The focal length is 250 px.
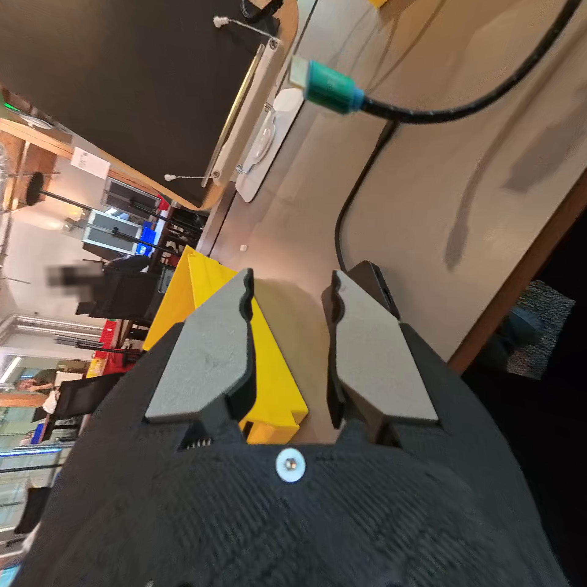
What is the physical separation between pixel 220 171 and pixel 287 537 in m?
0.437

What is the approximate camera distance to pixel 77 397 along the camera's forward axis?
2023mm

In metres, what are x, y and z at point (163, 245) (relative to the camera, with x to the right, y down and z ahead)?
(-1.194, -0.444, 2.254)

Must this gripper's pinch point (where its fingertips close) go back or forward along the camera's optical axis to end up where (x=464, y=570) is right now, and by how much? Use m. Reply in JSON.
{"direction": "back", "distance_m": 0.115}

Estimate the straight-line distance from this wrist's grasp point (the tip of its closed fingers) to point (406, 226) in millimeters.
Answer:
114

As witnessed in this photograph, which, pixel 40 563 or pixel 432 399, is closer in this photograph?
pixel 40 563

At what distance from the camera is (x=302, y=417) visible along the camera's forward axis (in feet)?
0.748

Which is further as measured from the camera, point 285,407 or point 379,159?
point 379,159

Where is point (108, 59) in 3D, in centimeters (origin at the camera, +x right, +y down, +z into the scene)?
(-28.2, -35.7, 37.5)

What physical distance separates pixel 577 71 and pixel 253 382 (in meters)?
0.244

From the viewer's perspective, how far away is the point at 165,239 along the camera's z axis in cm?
225.4

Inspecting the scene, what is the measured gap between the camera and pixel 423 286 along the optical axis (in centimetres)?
17.8

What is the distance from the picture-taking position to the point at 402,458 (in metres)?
0.051

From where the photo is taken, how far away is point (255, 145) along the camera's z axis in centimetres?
55.7

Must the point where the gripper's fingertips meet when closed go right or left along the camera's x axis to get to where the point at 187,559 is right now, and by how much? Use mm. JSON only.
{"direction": "left", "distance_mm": 16}

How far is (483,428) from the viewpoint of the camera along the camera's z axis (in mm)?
60

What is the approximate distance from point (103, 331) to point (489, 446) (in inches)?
136.11

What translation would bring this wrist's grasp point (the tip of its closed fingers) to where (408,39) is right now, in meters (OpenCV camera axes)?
(0.123, -0.256, 0.110)

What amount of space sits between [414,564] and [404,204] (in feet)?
0.726

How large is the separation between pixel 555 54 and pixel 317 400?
0.293 metres

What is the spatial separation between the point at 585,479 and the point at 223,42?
627 millimetres

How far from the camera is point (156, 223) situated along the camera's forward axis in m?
2.668

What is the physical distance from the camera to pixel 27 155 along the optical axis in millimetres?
4966

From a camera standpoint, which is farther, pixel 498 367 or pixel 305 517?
pixel 498 367

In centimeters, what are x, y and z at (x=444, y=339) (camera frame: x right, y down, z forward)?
(9.7, 3.0, 15.8)

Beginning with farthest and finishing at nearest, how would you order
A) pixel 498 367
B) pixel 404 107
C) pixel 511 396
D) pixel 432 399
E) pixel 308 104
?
pixel 498 367 > pixel 308 104 > pixel 511 396 > pixel 404 107 > pixel 432 399

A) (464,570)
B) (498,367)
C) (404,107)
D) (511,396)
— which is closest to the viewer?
(464,570)
